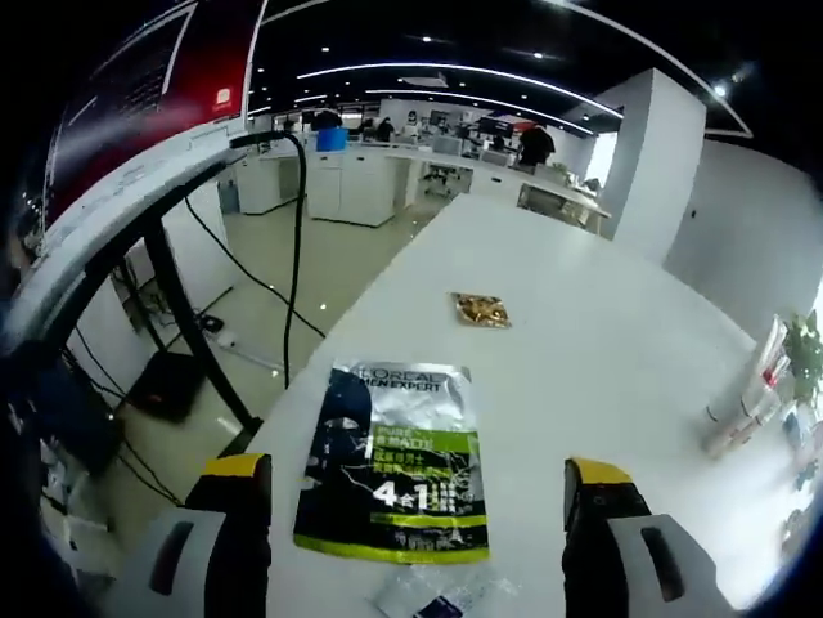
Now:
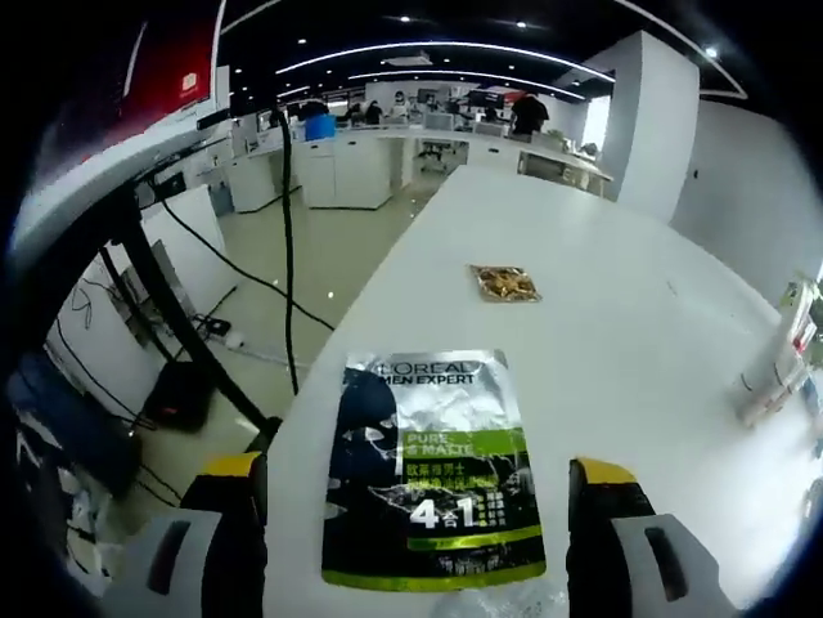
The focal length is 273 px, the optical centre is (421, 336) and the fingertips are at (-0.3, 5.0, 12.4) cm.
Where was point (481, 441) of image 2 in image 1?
[439, 439]
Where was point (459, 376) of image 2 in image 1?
[427, 384]
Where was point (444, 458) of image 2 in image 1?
[406, 449]
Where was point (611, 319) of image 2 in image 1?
[578, 349]
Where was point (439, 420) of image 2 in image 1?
[406, 418]
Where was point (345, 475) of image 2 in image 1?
[323, 455]
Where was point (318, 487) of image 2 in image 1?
[299, 463]
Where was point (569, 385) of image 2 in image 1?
[525, 402]
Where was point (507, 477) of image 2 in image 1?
[459, 471]
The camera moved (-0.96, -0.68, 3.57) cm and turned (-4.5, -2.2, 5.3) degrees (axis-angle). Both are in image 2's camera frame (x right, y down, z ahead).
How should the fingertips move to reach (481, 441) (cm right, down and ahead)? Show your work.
In image 1: (439, 439)
Lens distortion: small
With the camera's turn undone = (439, 439) rotated by (4.5, 2.2, -5.3) degrees = (457, 413)
Shift in y = 413 - 441 = -28 px
Pixels from centre = 413 - 336 = 77 px
Depth = (focal length · move down - pixels from centre · move ahead) / shift = (273 · (-0.68) - 77 · 3.57) / (-28) = (-185.64 - 274.89) / (-28) = -460.53 / (-28) = 16.4 cm
Right of the camera ≈ 3.9 cm
Down from the camera ≈ 6.8 cm
Offset = (right, down, depth) - fingertips = (3.9, 6.8, 16.4) - (-0.3, 5.0, 12.4) = (4.2, 1.8, 4.0) cm
Between the fingers? no
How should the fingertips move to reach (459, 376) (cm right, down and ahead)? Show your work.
In image 1: (427, 384)
Lens distortion: small
With the camera's turn undone = (427, 384) rotated by (4.5, 2.2, -5.3) degrees = (441, 361)
Shift in x = 441 - 459 = -18 px
Pixels from centre = 441 - 421 = 20 px
Depth = (focal length · move right - pixels from centre · move ahead) / shift = (273 · (-0.96) - 20 · 3.57) / (-18) = (-262.08 - 71.4) / (-18) = -333.48 / (-18) = 18.5 cm
Right of the camera = (x - centre x) · depth / focal length = (459 - 421) · 18.5 / 273 = 2.6 cm
Down from the camera = (y - centre y) · depth / focal length = (376 - 336) · 18.5 / 273 = 2.7 cm
Offset = (right, down, depth) - fingertips = (2.6, 2.7, 18.5) - (-0.3, 5.0, 12.4) = (2.9, -2.3, 6.1) cm
Between the fingers? no
